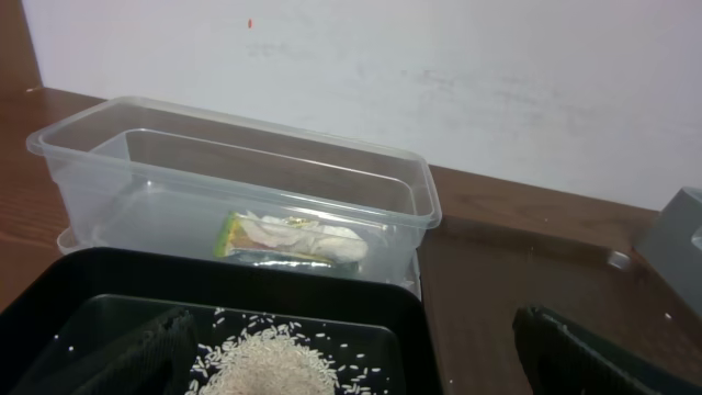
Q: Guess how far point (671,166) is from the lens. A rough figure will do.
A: approx. 586 mm
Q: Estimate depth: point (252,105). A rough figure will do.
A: approx. 588 mm
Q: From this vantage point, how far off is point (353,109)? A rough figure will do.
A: approx. 579 mm
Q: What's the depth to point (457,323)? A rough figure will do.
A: approx. 322 mm
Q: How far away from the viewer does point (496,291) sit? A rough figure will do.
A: approx. 367 mm
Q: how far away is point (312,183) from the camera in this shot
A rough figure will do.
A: approx. 400 mm
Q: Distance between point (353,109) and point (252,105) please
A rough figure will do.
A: approx. 167 mm
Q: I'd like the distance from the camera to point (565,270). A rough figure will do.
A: approx. 420 mm
